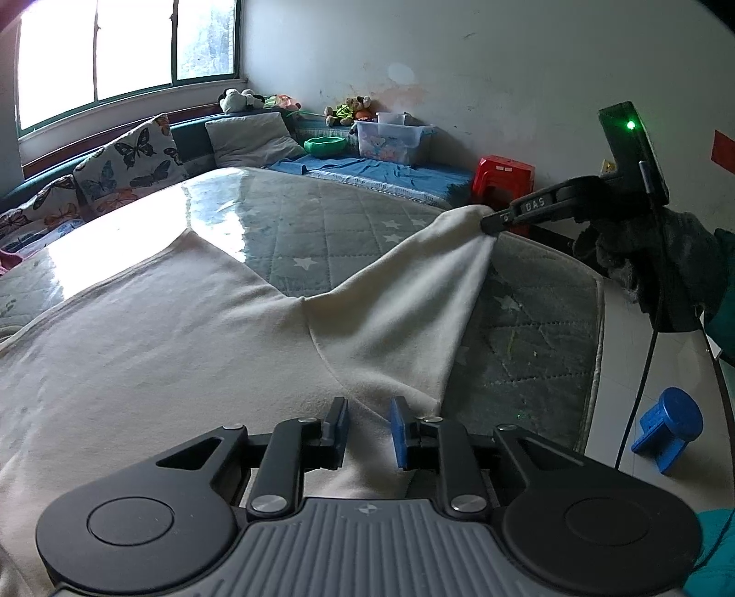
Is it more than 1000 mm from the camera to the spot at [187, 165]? Yes
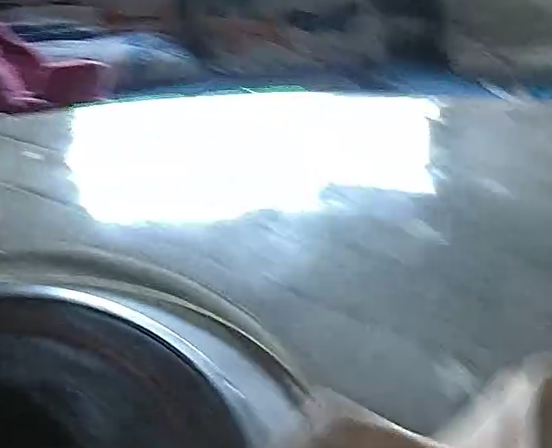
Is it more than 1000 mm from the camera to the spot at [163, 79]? Yes
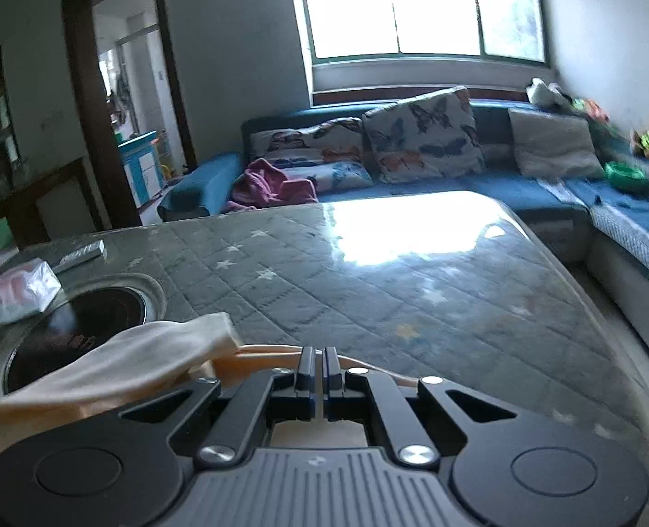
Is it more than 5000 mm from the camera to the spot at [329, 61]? No
